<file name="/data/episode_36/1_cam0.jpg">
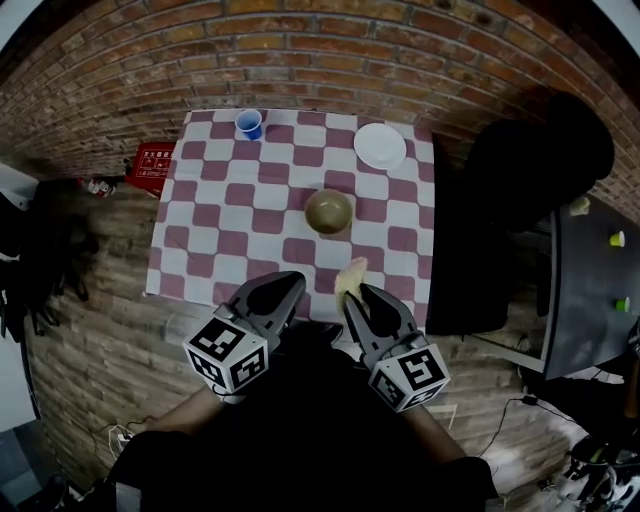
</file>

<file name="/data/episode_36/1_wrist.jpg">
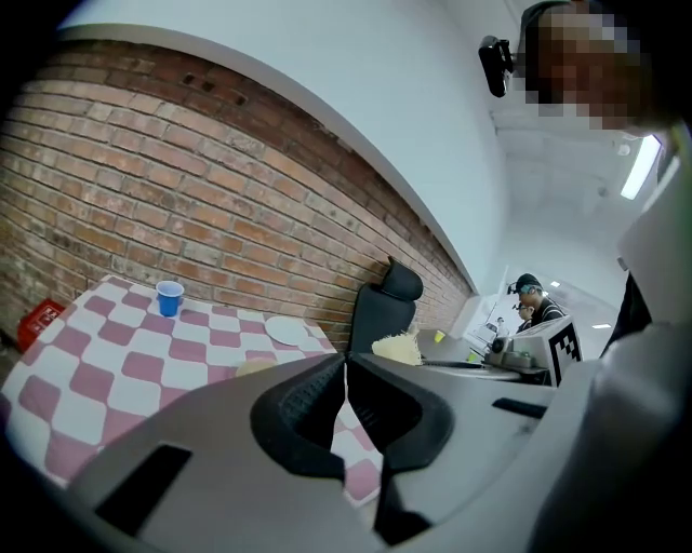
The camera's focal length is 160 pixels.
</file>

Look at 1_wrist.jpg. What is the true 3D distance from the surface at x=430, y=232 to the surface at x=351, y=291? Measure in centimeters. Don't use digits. sixty-eight centimetres
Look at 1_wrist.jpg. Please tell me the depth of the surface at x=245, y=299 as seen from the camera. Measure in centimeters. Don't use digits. fifty-four centimetres
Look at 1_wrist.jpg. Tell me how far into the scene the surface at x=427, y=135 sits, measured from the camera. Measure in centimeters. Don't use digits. fifty-three centimetres
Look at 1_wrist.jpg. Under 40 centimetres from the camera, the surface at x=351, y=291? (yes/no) no
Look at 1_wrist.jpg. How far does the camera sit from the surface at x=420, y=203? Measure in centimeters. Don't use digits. sixty-seven centimetres
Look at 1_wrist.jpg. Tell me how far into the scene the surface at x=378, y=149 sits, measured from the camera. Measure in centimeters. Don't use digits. forty-five centimetres
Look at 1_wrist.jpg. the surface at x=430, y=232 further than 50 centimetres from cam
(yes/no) yes
